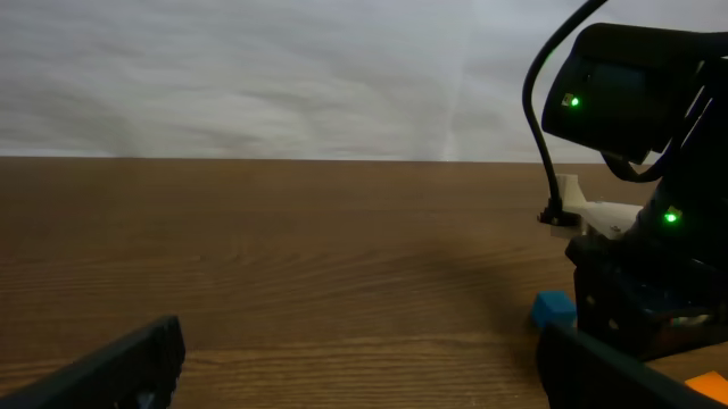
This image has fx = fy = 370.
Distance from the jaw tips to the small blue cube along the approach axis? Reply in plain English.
Still 18.9 centimeters.
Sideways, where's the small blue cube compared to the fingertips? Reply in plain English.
My estimate is 16.3 centimeters to the right.
